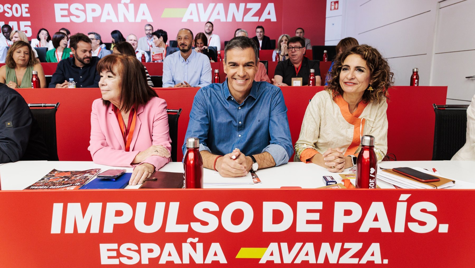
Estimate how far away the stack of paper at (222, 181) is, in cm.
118.8
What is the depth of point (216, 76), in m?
3.695
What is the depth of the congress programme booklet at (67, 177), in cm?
117.8
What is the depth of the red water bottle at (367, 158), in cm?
95.3
